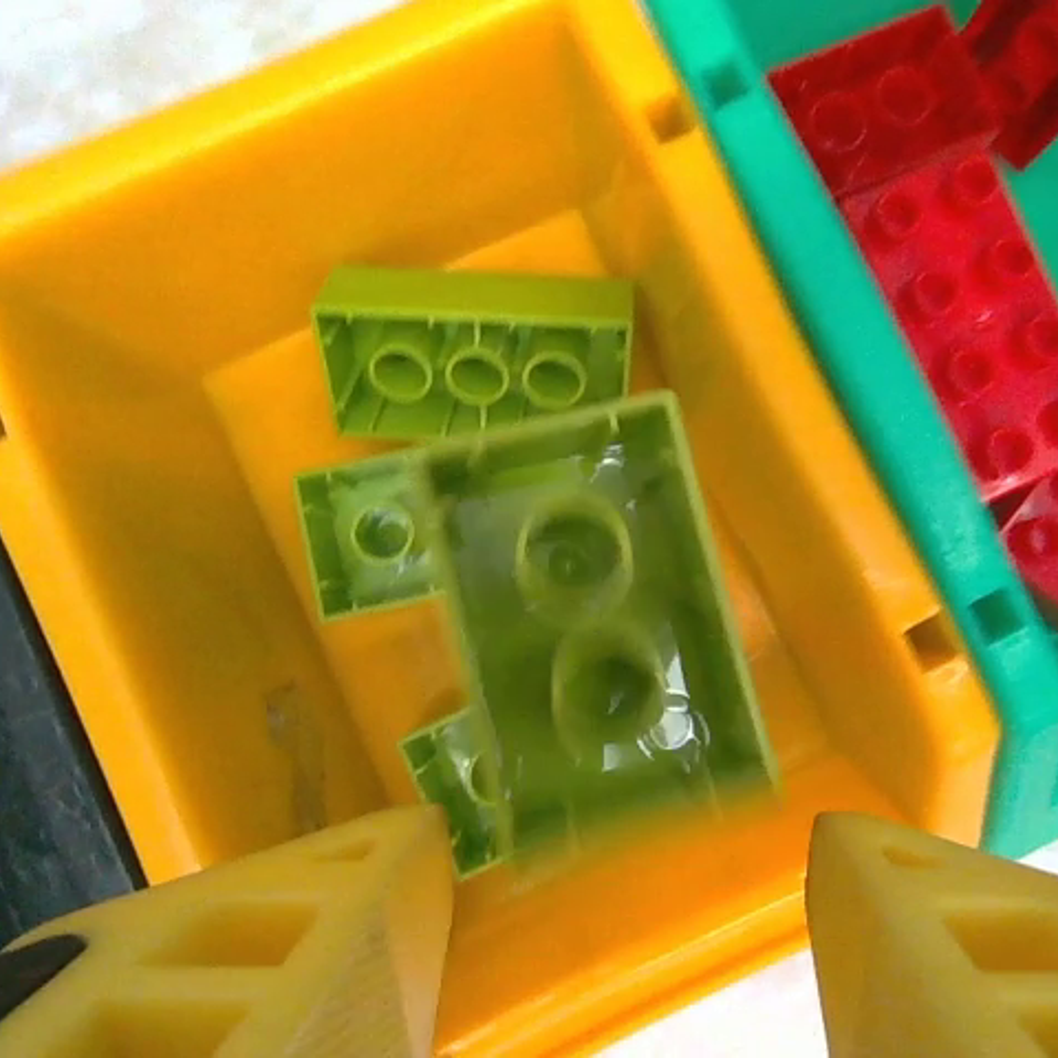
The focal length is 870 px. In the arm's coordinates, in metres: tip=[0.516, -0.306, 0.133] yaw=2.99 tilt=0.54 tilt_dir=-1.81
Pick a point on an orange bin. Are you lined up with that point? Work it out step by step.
Orange bin: at (65, 287)
Going straight down, the gripper lands at: (612, 764)
Error right in the image ≈ -0.090 m
Error up in the image ≈ 0.078 m
Image right, in the arm's axes = (cos(yaw), sin(yaw)) = (cos(2.99), sin(2.99)) = (-0.989, 0.151)
Image up, in the arm's axes = (-sin(yaw), cos(yaw)) = (-0.151, -0.989)
Move = error right × image right + error up × image up = -0.090 × (-0.989, 0.151) + 0.078 × (-0.151, -0.989) = (0.077, -0.091) m
Goal = tip + move = (0.516, -0.306) + (0.077, -0.091) = (0.593, -0.397) m
Distance to move = √(0.077² + (-0.091)²) = 0.119 m
Lined up (within 0.02 m)? 0.119 ≥ 0.02, so no
